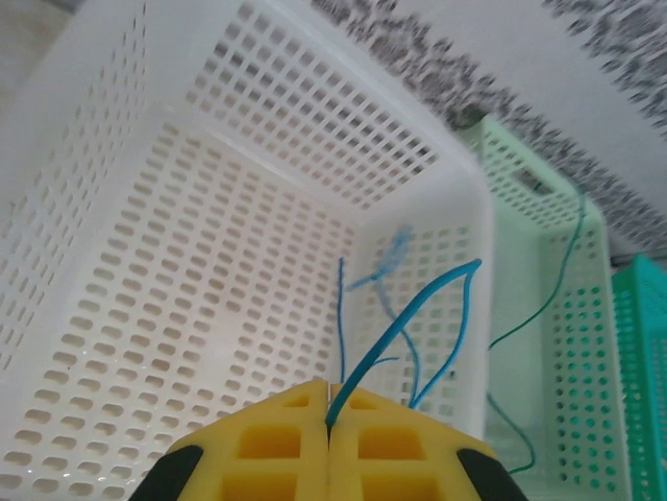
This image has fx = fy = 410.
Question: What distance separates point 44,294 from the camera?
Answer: 200 mm.

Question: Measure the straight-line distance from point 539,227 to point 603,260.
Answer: 84 mm.

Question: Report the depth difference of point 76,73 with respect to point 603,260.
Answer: -333 mm.

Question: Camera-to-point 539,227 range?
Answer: 530 mm.

